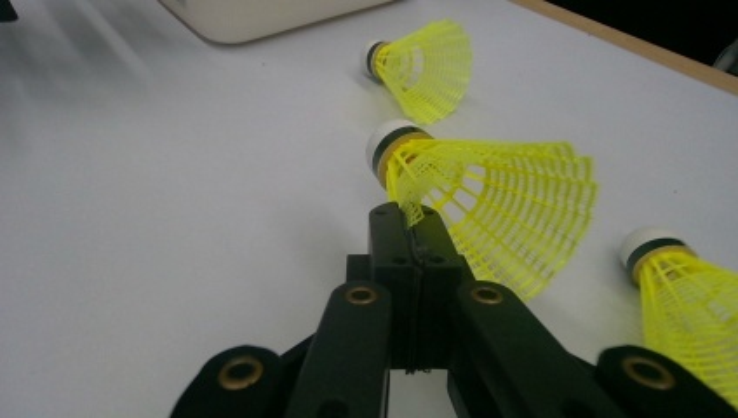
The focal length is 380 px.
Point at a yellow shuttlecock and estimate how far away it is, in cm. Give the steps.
Position in the image: (422, 91)
Edges: (410, 35), (437, 120)
Apparent size = √((437 - 410)² + (120 - 35)²) = 89 px
True size ≈ 5.8 cm
Distance = focal length × true size / apparent size = 380 × 5.8 / 89 = 24.8 cm
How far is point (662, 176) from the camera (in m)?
0.241
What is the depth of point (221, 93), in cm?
26.8
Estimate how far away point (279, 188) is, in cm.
21.1
